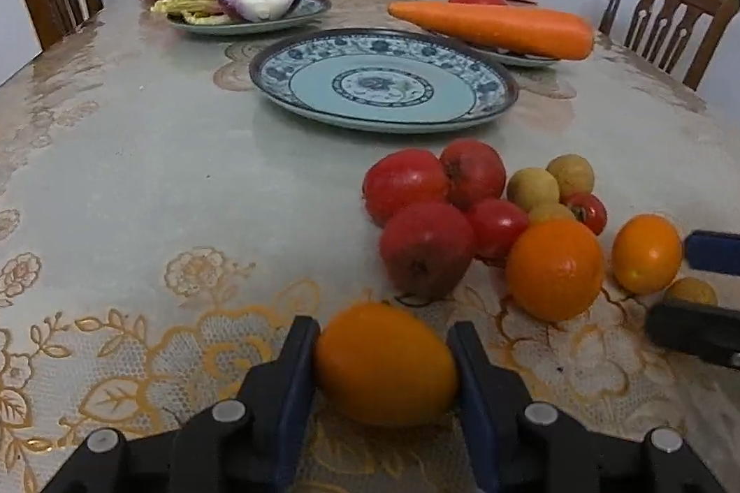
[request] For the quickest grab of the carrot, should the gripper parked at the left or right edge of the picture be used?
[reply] Right
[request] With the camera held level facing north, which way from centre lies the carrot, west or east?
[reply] East
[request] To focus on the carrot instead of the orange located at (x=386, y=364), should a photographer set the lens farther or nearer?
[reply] Farther
